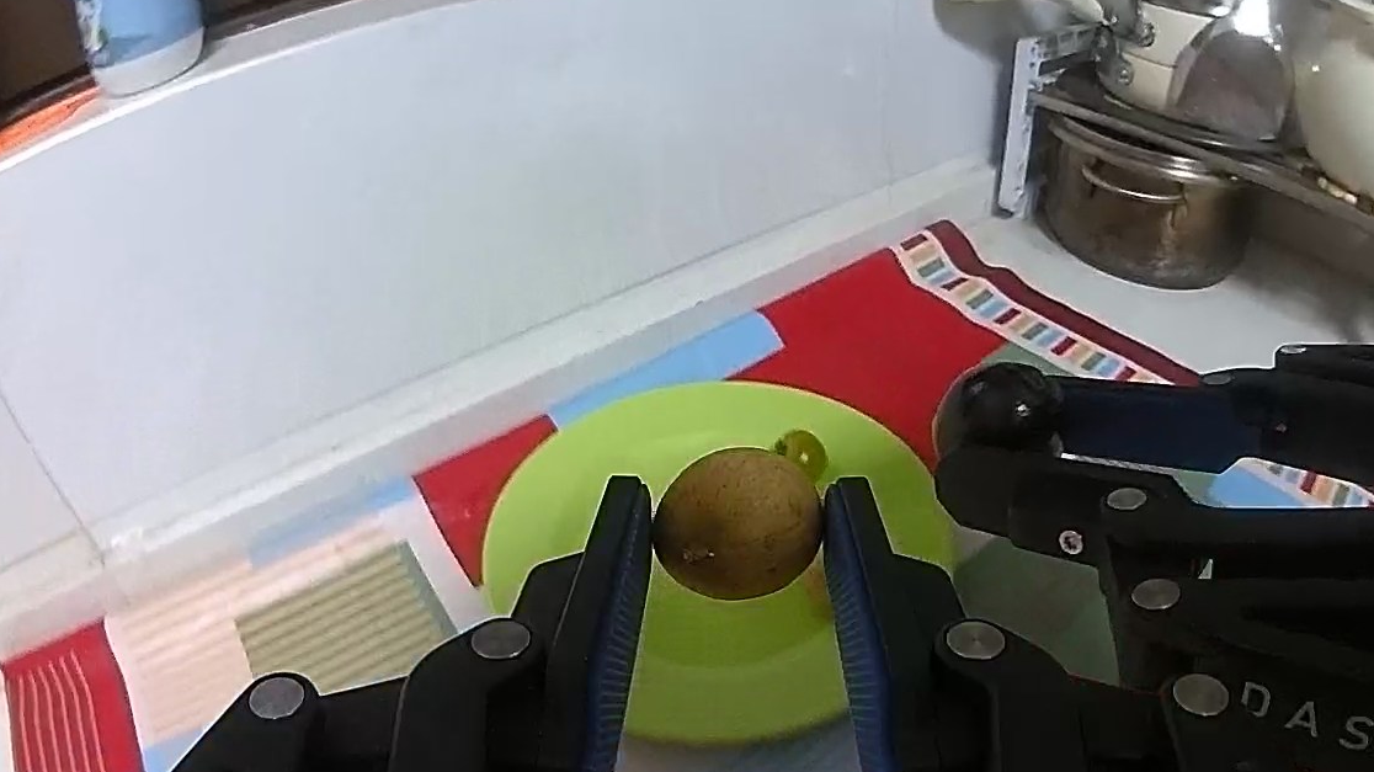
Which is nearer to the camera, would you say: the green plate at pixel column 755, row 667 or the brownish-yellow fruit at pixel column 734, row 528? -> brownish-yellow fruit
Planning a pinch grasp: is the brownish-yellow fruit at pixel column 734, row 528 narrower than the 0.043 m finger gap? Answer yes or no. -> Yes.
